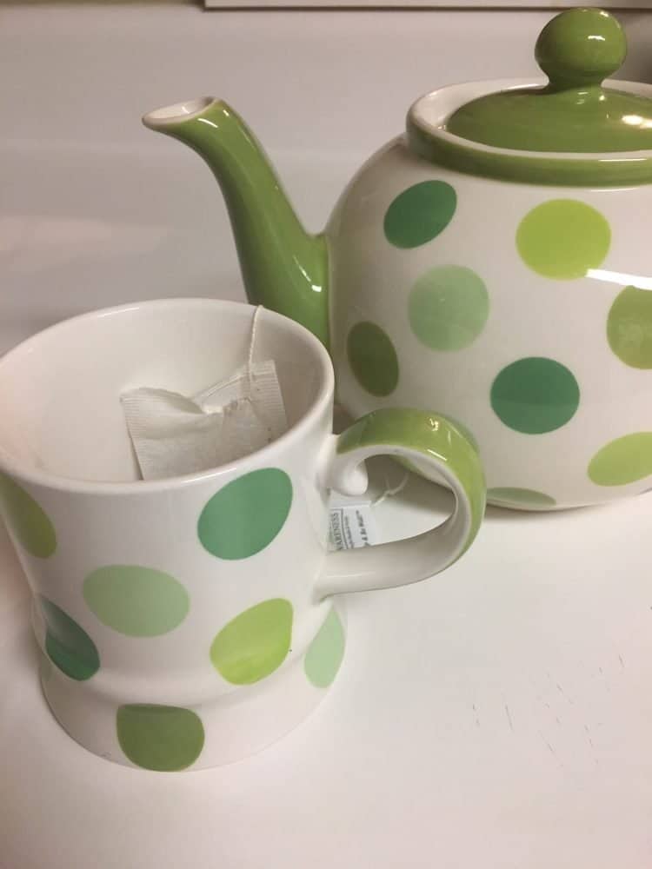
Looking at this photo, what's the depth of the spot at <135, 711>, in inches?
14.1

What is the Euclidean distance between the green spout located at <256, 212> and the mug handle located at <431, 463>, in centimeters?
13.6

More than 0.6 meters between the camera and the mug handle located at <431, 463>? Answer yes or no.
No.

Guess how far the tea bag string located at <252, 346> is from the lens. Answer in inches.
15.3

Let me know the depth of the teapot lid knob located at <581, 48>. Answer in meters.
0.401

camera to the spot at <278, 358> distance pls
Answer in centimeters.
38.4

